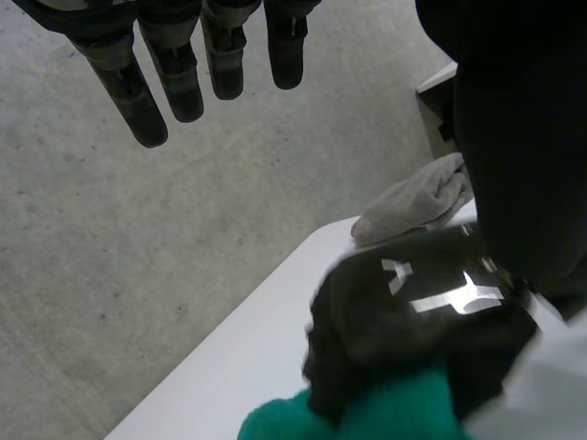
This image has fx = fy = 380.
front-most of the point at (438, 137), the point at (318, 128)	The point at (318, 128)
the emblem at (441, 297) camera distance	20 centimetres
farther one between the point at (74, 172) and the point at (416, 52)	The point at (416, 52)
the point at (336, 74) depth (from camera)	125 centimetres
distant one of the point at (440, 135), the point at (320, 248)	The point at (440, 135)
